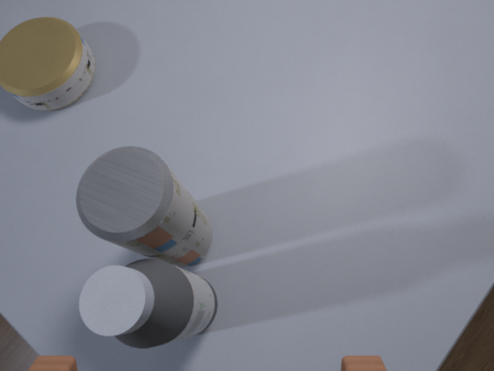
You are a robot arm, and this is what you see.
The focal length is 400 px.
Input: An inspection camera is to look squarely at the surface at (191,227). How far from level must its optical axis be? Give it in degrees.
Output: 0°
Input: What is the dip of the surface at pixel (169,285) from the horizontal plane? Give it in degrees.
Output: 70°
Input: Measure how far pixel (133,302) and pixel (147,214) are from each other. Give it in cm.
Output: 5 centimetres
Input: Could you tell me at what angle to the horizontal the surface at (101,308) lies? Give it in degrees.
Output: 0°
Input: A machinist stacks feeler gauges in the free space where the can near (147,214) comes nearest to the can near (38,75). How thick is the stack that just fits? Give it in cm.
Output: 14 centimetres
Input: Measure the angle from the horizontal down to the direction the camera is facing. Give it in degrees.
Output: 72°
